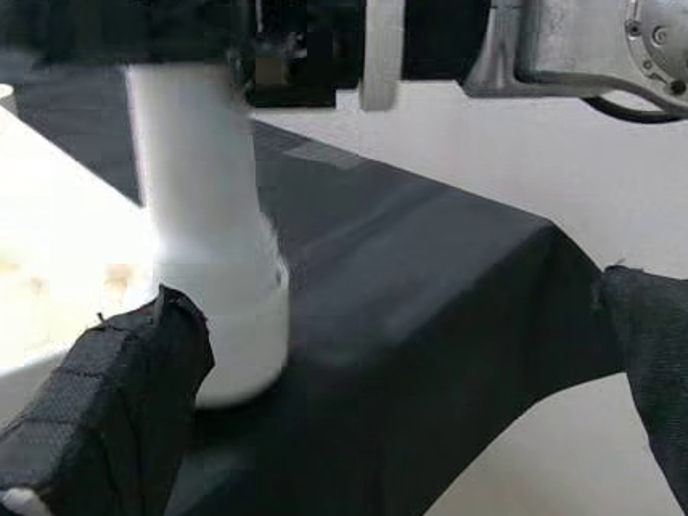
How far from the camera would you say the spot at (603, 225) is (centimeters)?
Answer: 43.4 centimeters.
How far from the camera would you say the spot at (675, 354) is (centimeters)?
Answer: 8.4 centimeters.
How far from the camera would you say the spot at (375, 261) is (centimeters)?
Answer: 35.3 centimeters.
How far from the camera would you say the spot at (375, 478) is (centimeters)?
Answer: 28.7 centimeters.
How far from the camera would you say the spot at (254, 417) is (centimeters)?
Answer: 24.5 centimeters.
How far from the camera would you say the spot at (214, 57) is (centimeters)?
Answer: 17.6 centimeters.
